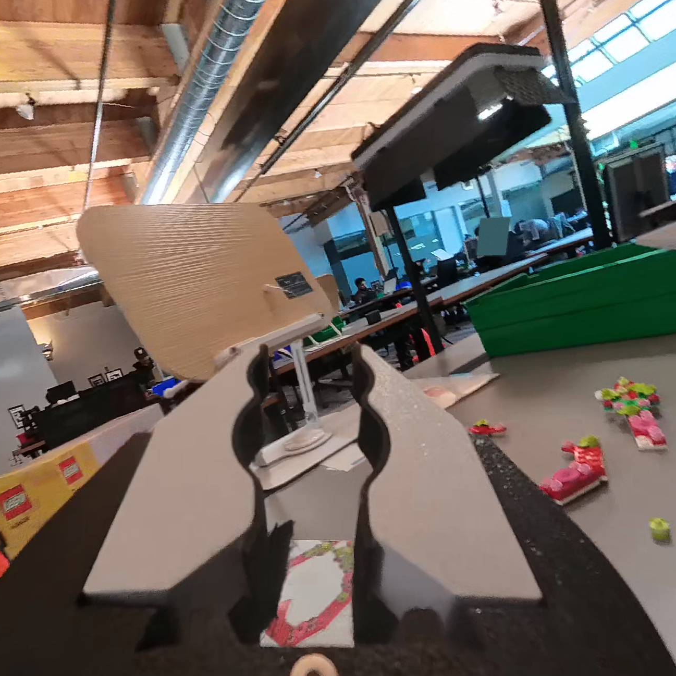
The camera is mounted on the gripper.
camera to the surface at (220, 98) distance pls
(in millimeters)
3761 mm.
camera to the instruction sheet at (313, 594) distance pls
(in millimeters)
259 mm.
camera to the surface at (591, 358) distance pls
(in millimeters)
558 mm.
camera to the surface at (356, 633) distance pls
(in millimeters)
211 mm.
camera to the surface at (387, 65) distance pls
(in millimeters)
5224 mm.
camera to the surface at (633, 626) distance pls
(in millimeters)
58 mm.
